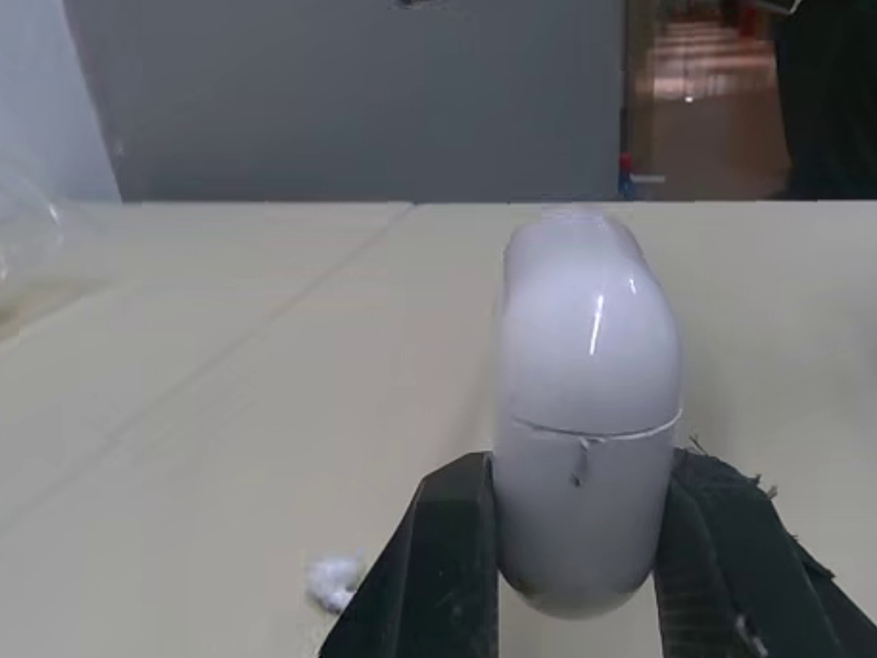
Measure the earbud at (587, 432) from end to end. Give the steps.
Real span ≈ 5.1 cm
Opposite edges: (578, 617), (598, 209)
Span in pixels = √((598 − 578)² + (617 − 209)²) = 408 px
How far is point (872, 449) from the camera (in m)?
0.275
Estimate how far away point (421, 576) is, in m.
0.069
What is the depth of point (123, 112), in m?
0.736
